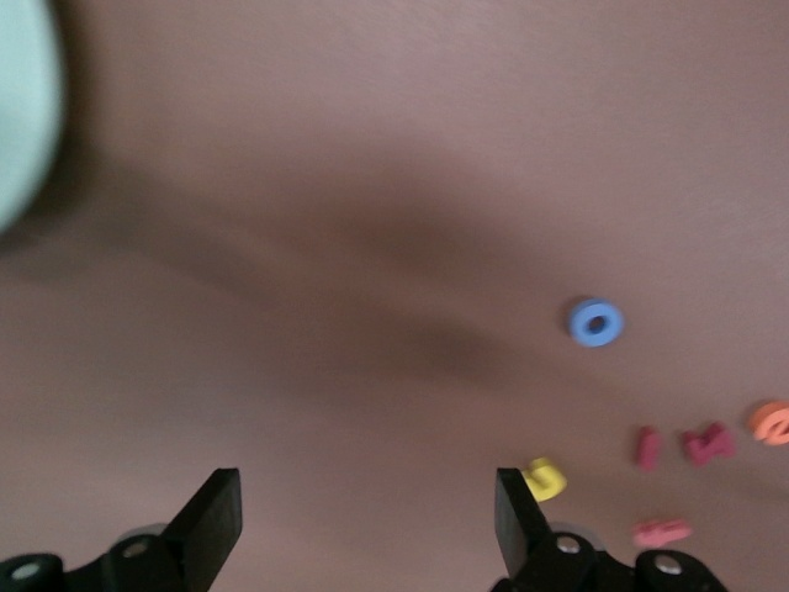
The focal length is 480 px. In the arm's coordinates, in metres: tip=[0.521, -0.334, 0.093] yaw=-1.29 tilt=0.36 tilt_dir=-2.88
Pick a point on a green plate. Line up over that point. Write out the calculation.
Green plate: pixel (31, 64)
Spot straight below the gripper: (379, 337)
Offset right in the image ≈ -0.134 m
Offset up in the image ≈ 0.132 m
Image right, in the arm's axes = (cos(yaw), sin(yaw)) = (cos(-1.29), sin(-1.29)) = (0.277, -0.961)
Image up, in the arm's axes = (-sin(yaw), cos(yaw)) = (0.961, 0.277)
Move = offset right × image right + offset up × image up = -0.134 × (0.277, -0.961) + 0.132 × (0.961, 0.277) = (0.090, 0.165) m
Target = tip + move = (0.521, -0.334) + (0.090, 0.165) = (0.611, -0.169) m
Length of the move = √(0.090² + 0.165²) = 0.188 m
Lined up before moving (within 0.02 m)? 0.188 ≥ 0.02, so no
